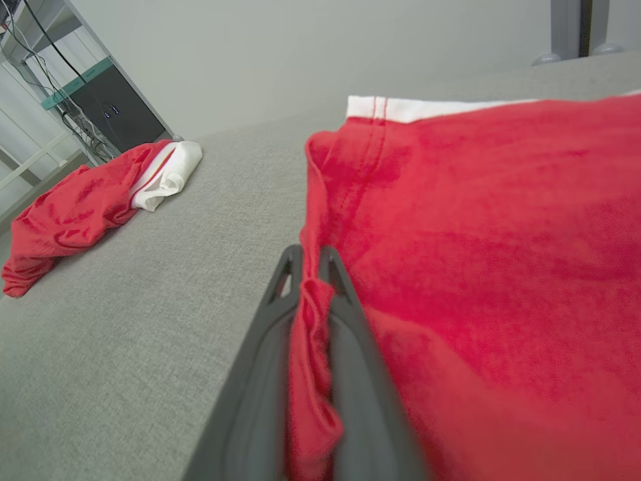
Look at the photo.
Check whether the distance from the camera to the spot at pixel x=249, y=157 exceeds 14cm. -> Yes.
